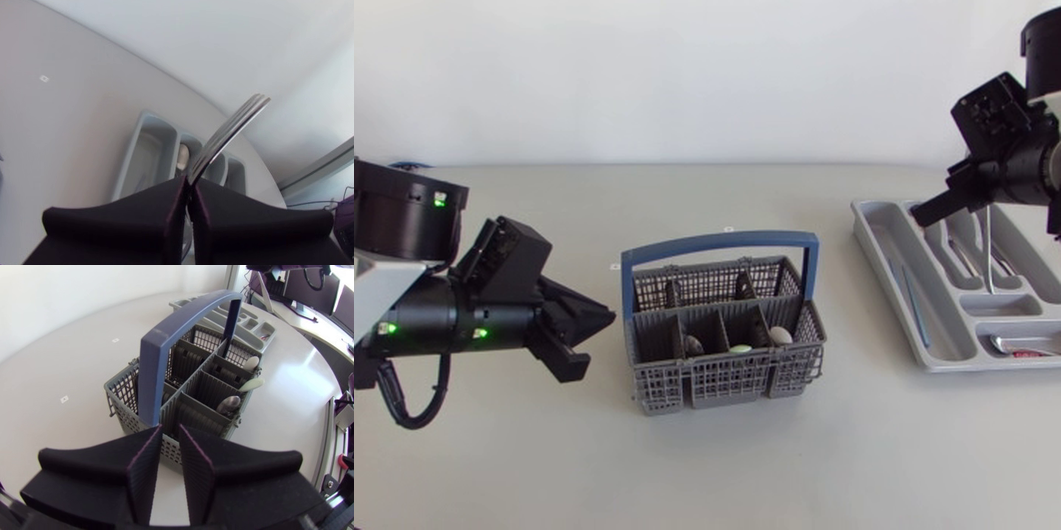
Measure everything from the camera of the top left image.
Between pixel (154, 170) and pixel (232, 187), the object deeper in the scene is pixel (232, 187).
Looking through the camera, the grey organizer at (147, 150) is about 42.7 cm away.
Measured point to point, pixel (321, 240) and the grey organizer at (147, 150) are 40.3 cm apart.
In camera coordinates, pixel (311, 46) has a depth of 48.6 cm.
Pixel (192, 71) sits 62.8 cm from the camera.
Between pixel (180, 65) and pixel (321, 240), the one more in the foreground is pixel (321, 240).
